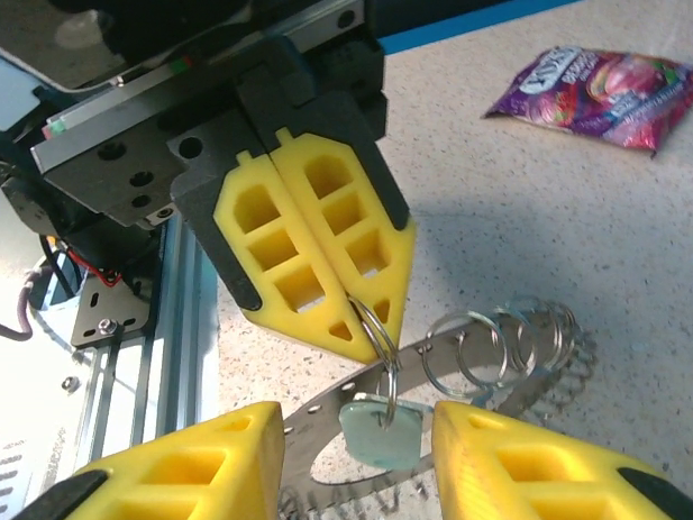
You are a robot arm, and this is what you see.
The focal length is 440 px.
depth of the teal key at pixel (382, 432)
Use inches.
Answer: About 4.6 inches.
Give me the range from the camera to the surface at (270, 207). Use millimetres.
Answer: Its depth is about 115 millimetres.
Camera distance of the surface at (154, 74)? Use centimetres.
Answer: Close to 11.0 centimetres.
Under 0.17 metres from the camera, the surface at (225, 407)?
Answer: Nope.
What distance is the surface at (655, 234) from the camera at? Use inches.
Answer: 12.8 inches, roughly.
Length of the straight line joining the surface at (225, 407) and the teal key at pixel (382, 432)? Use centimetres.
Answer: The distance is about 22.0 centimetres.
